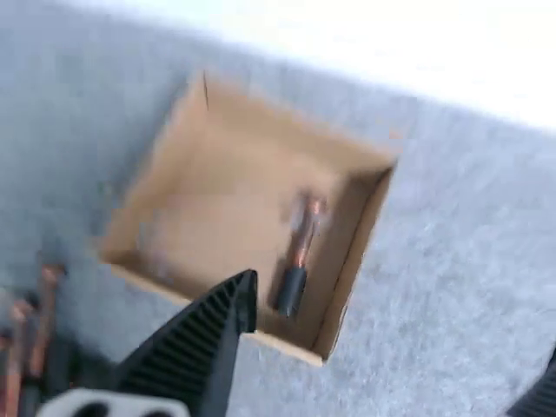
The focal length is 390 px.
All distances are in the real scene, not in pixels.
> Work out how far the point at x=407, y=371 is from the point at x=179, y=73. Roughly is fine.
12 in
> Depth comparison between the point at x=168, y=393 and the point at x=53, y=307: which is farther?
the point at x=53, y=307
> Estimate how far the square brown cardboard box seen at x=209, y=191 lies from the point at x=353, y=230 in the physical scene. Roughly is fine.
5 in
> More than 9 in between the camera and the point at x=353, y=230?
yes
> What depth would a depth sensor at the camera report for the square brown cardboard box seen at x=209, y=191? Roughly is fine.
12 in
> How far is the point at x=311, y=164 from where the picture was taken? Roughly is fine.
13 in
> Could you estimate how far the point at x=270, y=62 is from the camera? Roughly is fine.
14 in
